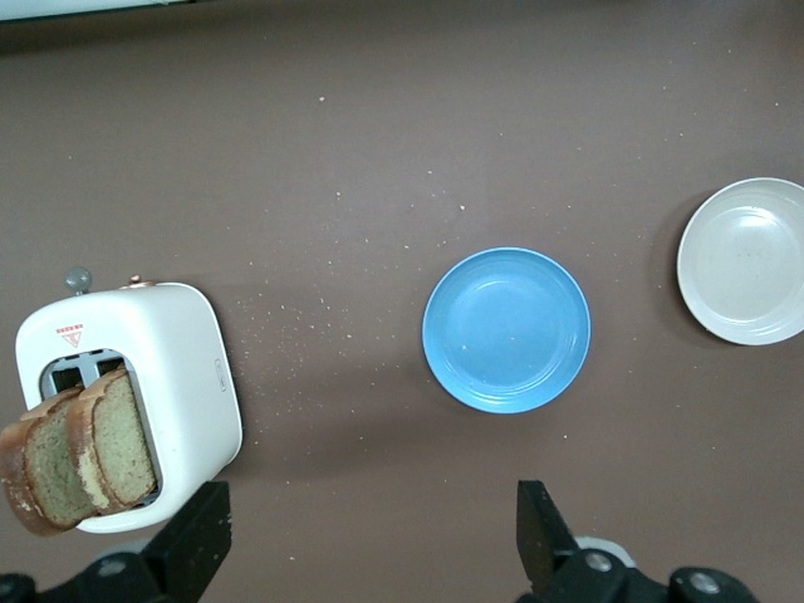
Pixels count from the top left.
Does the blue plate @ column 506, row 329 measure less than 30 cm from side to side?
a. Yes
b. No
a
